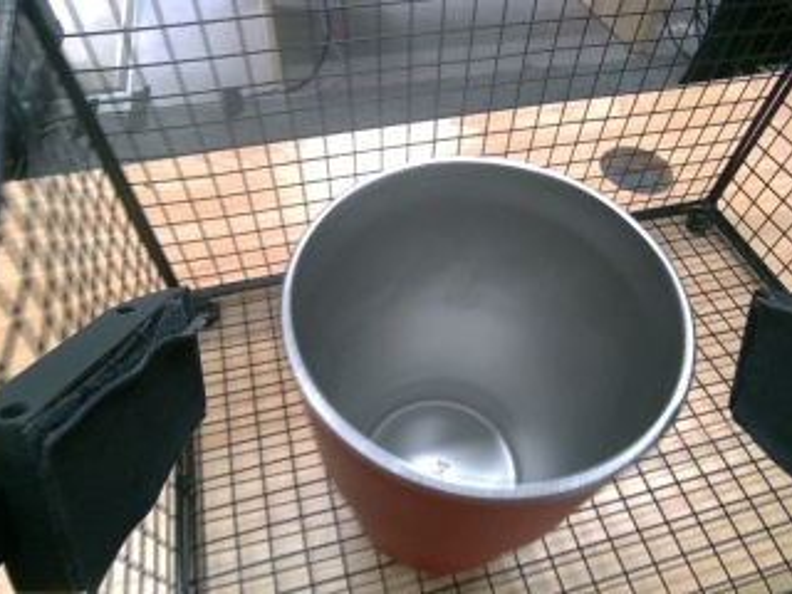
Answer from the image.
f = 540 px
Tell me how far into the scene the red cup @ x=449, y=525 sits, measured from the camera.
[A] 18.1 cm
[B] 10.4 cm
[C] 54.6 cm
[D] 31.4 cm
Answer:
B
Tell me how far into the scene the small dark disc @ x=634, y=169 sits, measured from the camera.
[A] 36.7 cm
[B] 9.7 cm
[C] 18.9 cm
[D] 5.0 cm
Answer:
A
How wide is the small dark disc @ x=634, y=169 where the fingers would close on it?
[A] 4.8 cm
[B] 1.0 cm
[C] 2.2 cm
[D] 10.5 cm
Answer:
A
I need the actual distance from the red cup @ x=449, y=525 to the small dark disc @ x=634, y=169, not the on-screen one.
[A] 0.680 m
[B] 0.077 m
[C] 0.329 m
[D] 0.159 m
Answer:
C
